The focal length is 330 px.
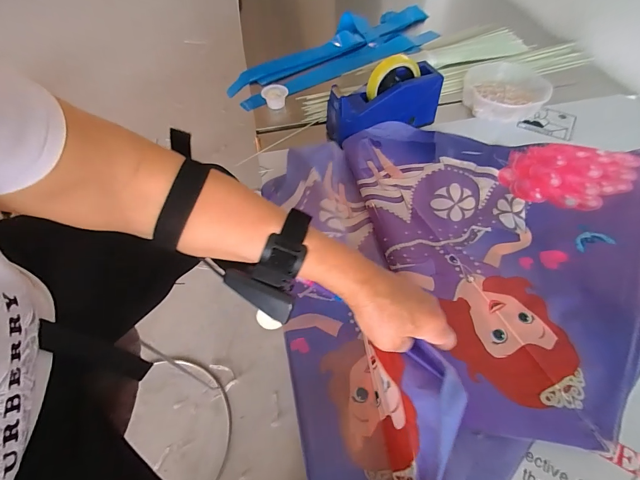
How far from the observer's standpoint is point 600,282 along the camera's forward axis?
0.413m

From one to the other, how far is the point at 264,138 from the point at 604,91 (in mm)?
709

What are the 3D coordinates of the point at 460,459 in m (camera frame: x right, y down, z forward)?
(0.140, 0.218, 0.324)

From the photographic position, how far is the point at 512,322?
1.289 ft

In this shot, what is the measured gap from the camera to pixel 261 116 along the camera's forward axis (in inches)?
27.19

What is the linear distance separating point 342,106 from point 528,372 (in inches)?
18.13

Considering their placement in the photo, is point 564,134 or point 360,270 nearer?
point 360,270

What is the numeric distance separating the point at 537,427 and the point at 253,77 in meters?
0.794

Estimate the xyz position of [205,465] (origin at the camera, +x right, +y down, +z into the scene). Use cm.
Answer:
(-25.4, 49.9, 72.1)

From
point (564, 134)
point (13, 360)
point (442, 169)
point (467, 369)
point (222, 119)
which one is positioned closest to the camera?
point (13, 360)

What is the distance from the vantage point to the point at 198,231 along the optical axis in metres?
0.262

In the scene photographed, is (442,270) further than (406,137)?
No

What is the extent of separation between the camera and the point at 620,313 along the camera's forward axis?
38.2cm

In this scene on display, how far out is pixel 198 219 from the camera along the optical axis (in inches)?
10.09

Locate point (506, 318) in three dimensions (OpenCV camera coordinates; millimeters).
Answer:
(227, 96, 396)

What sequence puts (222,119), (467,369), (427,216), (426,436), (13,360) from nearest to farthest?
1. (13,360)
2. (426,436)
3. (467,369)
4. (427,216)
5. (222,119)

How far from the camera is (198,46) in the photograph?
1.738 meters

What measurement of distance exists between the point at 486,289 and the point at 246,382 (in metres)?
0.623

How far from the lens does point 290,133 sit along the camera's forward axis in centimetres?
63.6

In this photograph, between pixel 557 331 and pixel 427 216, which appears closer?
pixel 557 331

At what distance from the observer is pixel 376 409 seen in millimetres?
355

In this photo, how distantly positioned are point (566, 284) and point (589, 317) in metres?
0.048

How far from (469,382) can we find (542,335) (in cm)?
11.1
